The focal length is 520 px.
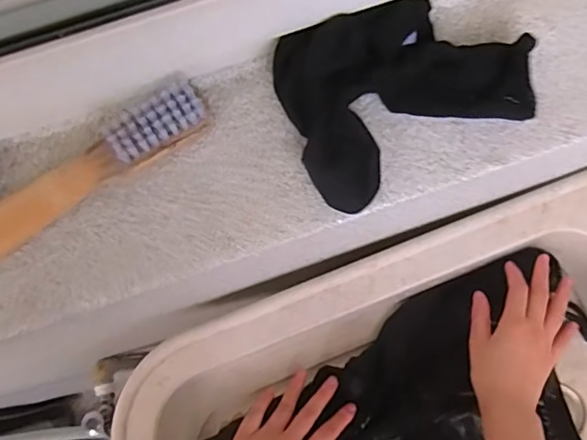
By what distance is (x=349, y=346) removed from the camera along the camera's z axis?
0.58 m

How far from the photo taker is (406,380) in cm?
55.0

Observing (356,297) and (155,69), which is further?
(356,297)

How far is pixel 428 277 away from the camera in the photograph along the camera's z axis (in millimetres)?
508

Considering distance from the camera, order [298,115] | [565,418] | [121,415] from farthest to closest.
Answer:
[565,418], [121,415], [298,115]

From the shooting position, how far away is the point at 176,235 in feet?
1.31

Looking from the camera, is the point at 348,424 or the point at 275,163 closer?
the point at 275,163

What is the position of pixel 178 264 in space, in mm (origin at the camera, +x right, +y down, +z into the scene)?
(-85, 33, 397)

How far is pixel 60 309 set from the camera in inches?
15.72

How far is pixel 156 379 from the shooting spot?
1.659 feet

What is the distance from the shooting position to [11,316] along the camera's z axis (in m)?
0.40

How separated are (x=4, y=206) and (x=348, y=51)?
272 mm

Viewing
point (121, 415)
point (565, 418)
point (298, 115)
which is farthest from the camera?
point (565, 418)

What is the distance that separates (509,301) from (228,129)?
0.32m

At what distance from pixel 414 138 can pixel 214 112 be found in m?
0.16

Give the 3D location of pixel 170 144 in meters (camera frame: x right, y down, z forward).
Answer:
(-0.090, -0.056, 0.397)

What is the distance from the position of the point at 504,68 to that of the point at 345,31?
0.12 metres

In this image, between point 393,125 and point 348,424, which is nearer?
point 393,125

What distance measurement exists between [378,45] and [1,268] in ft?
1.06

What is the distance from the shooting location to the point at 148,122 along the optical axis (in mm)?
383

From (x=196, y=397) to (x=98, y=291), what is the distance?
0.19 meters

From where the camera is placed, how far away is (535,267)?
20.89 inches

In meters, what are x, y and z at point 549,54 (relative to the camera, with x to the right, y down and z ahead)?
(0.202, -0.131, 0.400)
